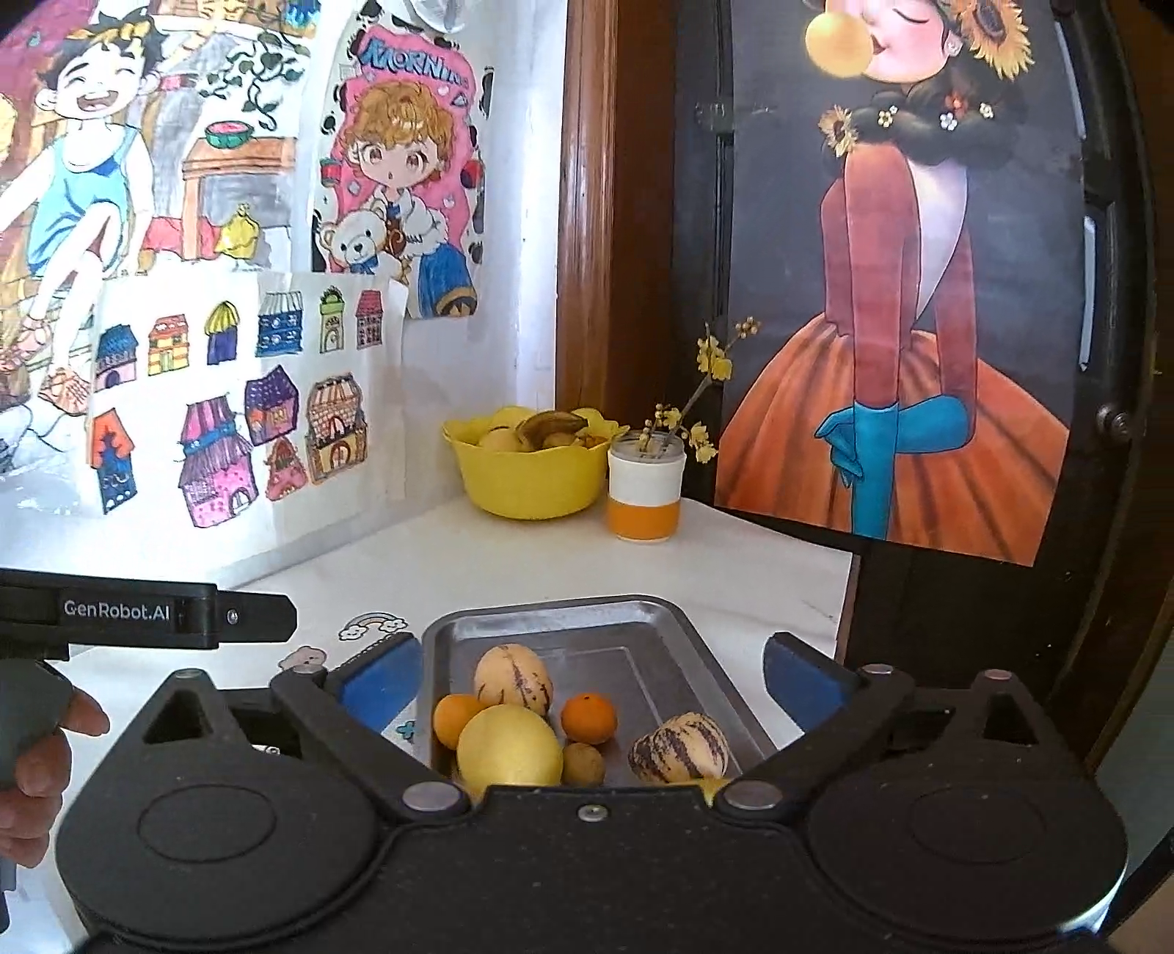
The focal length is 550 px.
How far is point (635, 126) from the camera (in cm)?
64.1
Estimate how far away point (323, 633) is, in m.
0.398
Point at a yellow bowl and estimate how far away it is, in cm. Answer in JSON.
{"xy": [544, 485], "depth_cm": 58.5}
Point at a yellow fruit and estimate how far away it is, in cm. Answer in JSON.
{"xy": [507, 743], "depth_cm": 24.8}
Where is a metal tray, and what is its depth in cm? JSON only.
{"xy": [637, 650], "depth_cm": 40.4}
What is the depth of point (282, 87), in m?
0.332
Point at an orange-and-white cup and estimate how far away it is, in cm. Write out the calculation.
Location: (642, 478)
Edge pixels: (609, 486), (681, 487)
Size in pixels = √((681 - 609)² + (487 - 486)²) = 72 px
Actual size ≈ 7.6 cm
Distance = focal length · actual size / size in pixels = 550 · 7.6 / 72 = 58.1 cm
